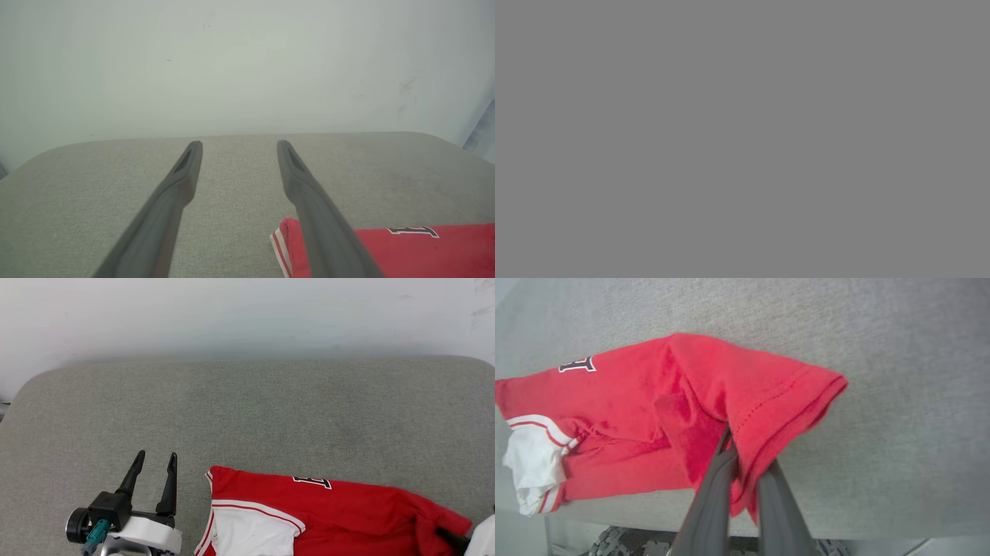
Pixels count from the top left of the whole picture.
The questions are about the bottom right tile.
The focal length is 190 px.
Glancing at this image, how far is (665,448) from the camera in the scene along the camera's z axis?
0.174m

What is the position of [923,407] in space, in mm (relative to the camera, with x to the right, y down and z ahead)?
(111, -5, 111)

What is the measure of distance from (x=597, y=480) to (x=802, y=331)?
9.95 inches

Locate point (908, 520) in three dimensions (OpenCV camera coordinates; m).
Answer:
(0.106, 0.066, 0.115)

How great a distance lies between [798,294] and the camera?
0.133 m

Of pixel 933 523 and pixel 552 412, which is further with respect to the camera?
pixel 552 412

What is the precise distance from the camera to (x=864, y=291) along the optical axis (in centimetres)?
11.9

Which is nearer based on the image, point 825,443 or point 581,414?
point 825,443

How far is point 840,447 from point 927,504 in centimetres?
6.1

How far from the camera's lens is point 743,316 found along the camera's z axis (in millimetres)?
147

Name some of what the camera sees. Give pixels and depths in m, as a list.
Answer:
- garment [650, 405]: 0.174 m

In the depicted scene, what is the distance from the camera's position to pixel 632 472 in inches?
7.39

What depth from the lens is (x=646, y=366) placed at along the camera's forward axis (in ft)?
0.576

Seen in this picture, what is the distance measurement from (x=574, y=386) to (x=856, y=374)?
0.924 ft

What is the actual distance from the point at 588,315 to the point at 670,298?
12.3cm

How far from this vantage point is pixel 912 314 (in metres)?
0.111

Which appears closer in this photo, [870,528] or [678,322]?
[870,528]

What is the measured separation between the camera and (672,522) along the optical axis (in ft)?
0.616
